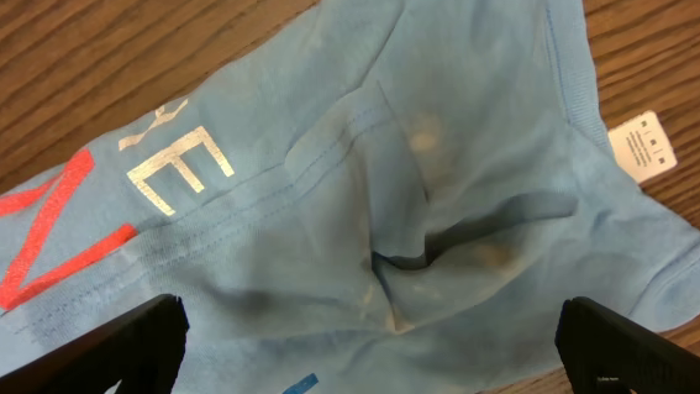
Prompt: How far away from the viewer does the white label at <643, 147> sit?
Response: 6.7 inches or so.

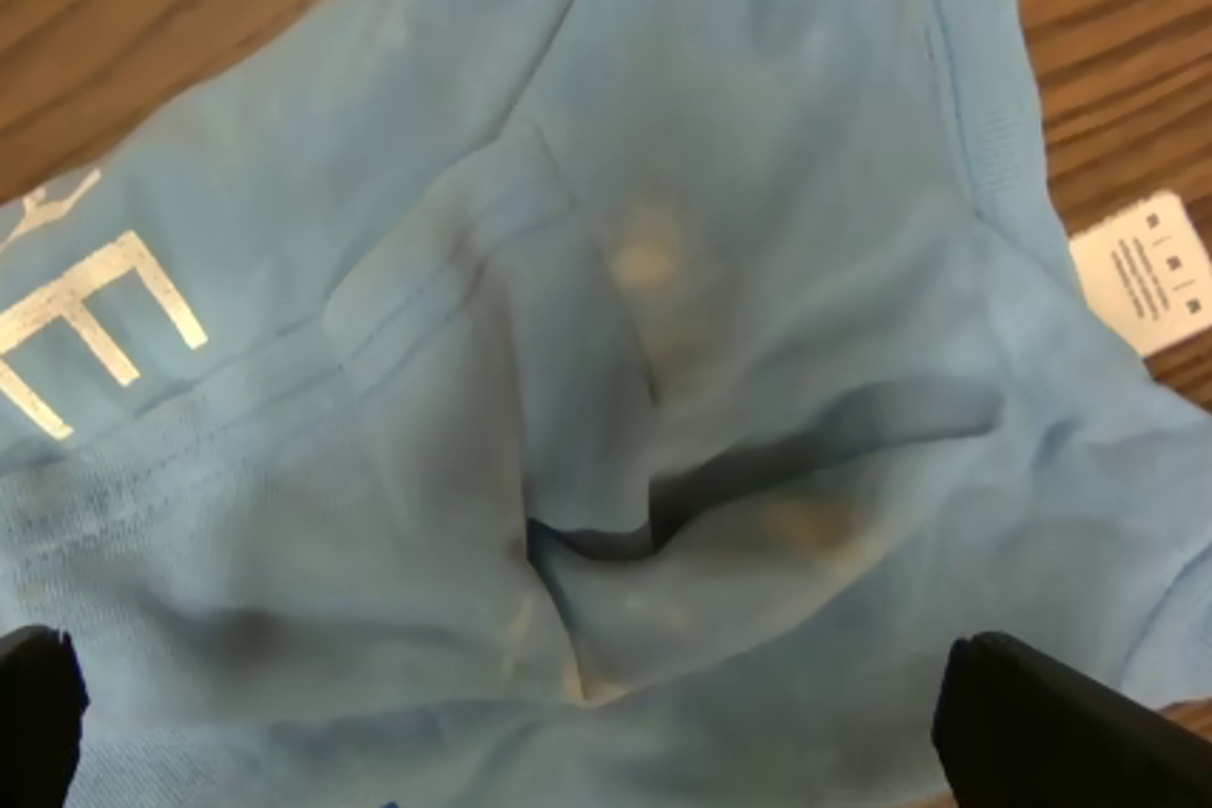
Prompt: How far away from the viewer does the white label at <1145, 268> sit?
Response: 6.7 inches or so.

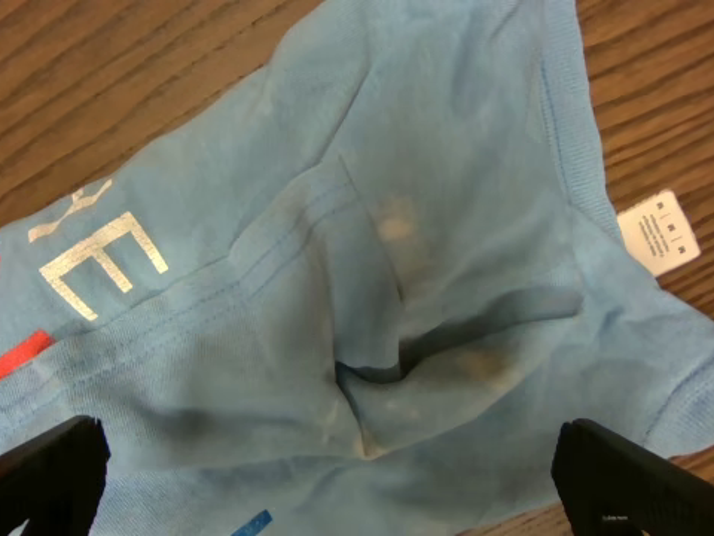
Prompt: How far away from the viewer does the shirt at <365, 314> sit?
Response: 6.3 inches or so.

